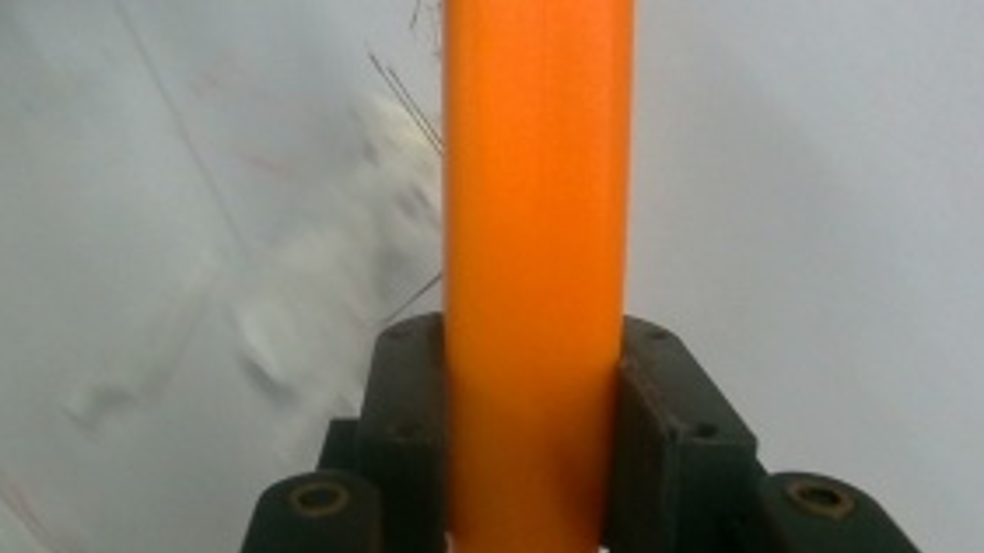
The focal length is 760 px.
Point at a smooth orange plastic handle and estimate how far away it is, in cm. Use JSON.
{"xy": [537, 267], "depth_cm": 8.8}
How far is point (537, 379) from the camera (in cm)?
9.0
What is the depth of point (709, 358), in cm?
23.1
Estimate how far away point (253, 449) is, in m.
0.226
